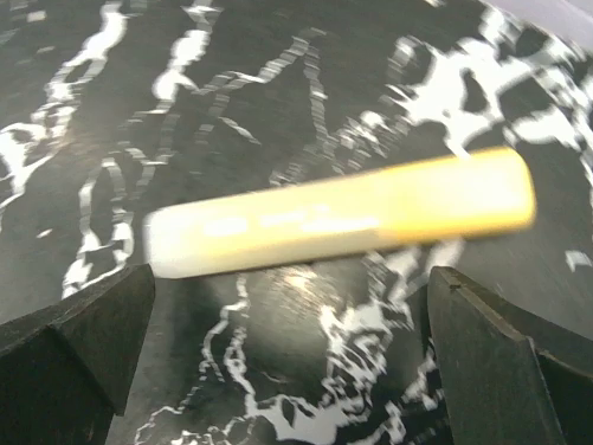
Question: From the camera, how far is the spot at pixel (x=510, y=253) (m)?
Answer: I'd estimate 0.159 metres.

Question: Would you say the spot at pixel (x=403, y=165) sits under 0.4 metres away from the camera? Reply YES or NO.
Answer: YES

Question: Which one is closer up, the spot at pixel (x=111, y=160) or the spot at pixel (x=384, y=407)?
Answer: That would be the spot at pixel (x=384, y=407).

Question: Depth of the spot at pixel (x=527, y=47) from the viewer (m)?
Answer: About 0.168 metres.

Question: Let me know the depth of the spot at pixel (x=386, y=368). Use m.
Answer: About 0.160 metres.

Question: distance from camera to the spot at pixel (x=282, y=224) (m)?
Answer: Estimated at 0.159 metres.

